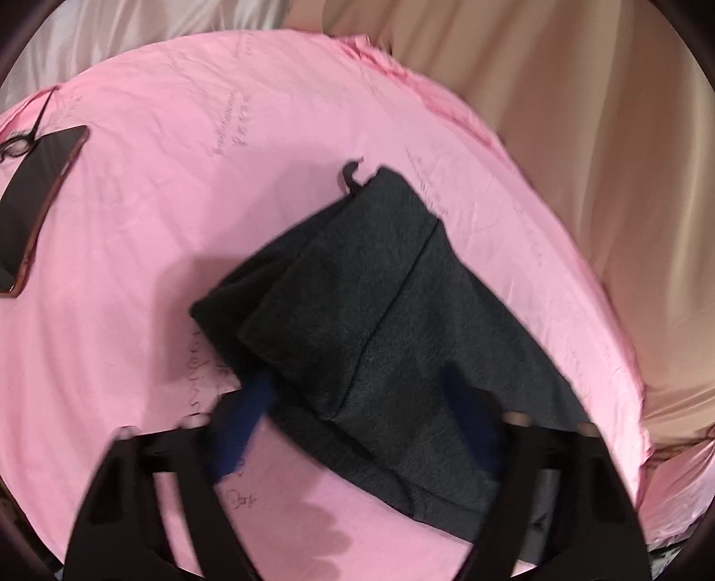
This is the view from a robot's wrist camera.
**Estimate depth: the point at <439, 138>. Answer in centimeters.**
35.4 cm

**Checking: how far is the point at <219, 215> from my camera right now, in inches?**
6.4 in

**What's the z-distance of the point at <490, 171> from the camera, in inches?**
15.0 in

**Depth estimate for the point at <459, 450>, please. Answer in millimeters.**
141 mm

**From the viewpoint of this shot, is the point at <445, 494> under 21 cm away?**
yes

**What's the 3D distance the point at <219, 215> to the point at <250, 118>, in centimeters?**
13.1 cm

